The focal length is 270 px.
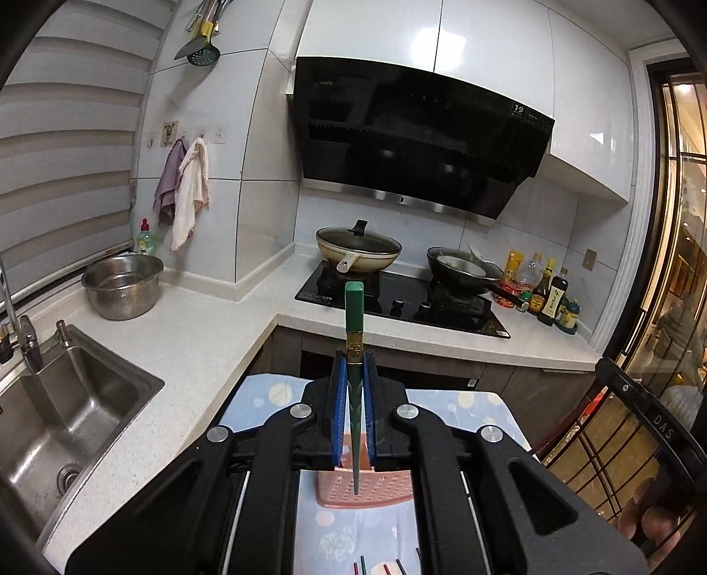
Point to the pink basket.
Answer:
(363, 491)

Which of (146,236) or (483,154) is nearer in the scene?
(146,236)

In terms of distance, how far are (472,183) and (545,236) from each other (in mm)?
567

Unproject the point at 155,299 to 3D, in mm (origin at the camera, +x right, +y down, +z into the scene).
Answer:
(-572, 36, 629)

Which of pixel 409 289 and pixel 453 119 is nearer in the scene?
pixel 453 119

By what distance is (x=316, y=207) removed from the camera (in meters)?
1.22

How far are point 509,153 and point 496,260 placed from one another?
60.5 cm

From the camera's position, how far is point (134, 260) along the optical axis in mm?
641

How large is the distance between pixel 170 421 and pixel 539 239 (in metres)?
1.57

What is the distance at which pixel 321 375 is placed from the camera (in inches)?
33.35

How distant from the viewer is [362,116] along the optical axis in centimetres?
75.8

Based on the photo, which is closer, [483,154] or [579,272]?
[483,154]

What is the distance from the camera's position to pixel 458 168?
0.94 meters

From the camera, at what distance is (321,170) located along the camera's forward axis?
1065mm

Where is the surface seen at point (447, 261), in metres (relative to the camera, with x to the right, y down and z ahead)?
(0.366, -0.100, 1.028)

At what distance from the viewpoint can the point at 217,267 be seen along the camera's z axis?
734 millimetres

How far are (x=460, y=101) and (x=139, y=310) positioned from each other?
3.672ft

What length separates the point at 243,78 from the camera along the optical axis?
532 millimetres
